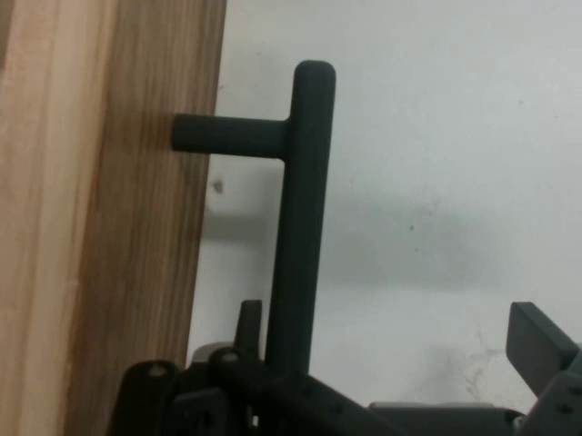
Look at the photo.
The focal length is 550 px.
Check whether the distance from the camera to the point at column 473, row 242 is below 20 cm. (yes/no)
No
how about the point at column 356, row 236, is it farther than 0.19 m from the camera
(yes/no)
Yes
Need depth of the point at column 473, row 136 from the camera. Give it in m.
0.255 m
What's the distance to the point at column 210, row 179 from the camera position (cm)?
26.5 cm
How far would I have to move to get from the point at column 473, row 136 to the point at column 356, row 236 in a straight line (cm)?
7.1 cm
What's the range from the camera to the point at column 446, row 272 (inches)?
9.8 in
